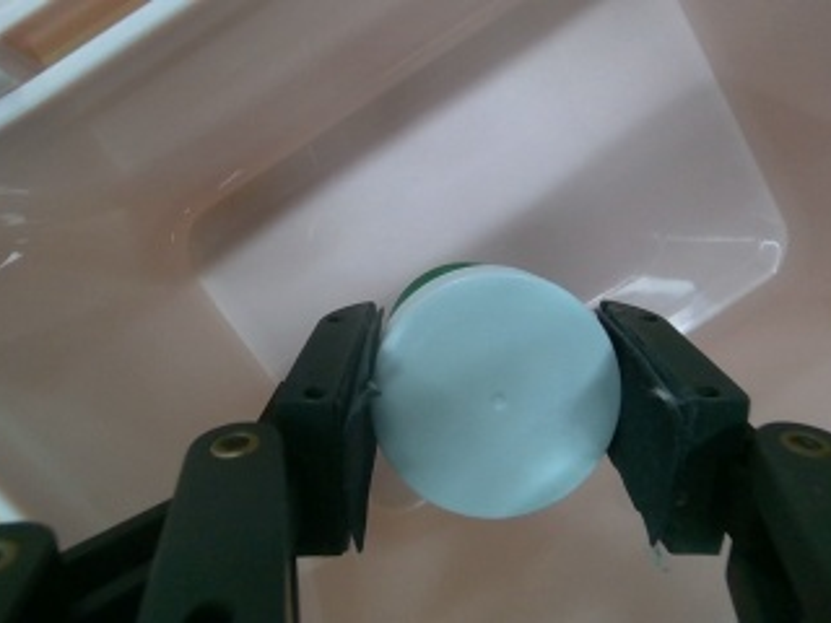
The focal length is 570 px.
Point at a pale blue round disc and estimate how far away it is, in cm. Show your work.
Pixel: (497, 408)
Edge pixels: (497, 268), (497, 517)
Size in pixels = 517 − 268 = 249 px
Physical size ≈ 4.0 cm
Distance from the camera = focal length × physical size / size in pixels = 570 × 4.0 / 249 = 9.2 cm
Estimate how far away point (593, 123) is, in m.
0.212
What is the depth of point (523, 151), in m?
0.211
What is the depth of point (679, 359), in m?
0.082
